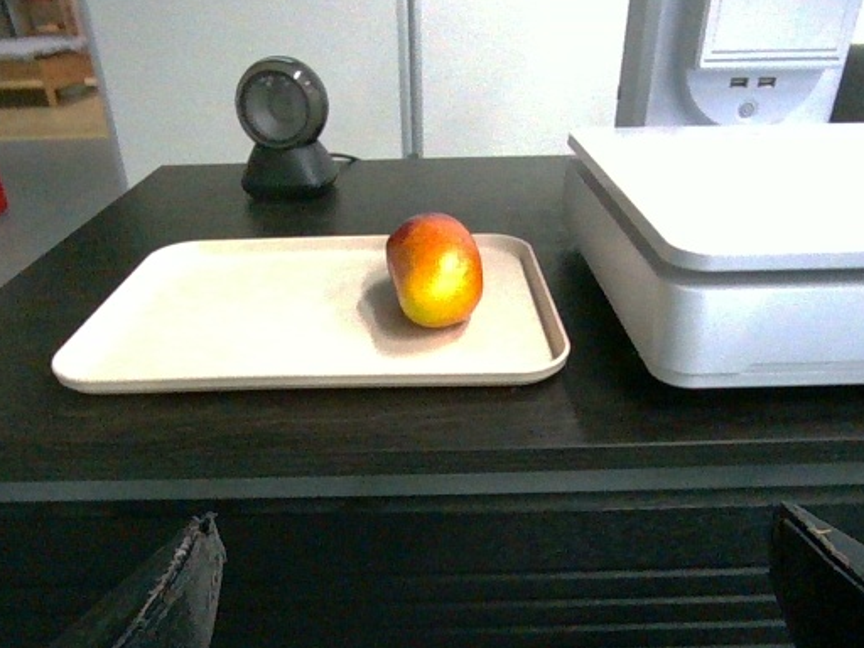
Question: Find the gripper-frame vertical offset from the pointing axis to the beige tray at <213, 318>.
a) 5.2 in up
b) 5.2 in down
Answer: b

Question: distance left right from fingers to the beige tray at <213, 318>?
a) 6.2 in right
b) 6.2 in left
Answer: b

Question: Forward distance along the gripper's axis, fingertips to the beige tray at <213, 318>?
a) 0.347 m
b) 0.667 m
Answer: a

